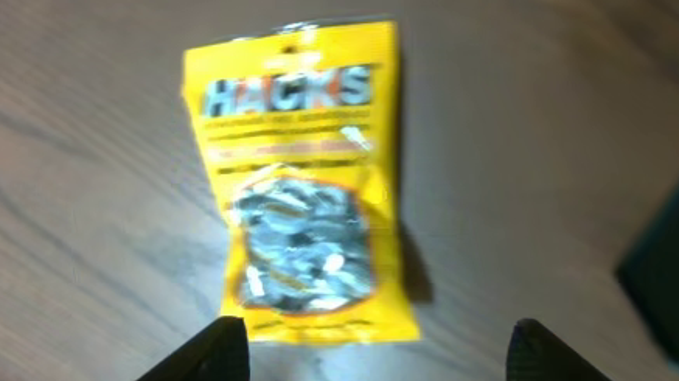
[INFO] required jaw opening for the yellow bag: 4 in
[INFO] the yellow bag distance from viewpoint: 10 in
[INFO] the yellow bag maximum length: 7 in
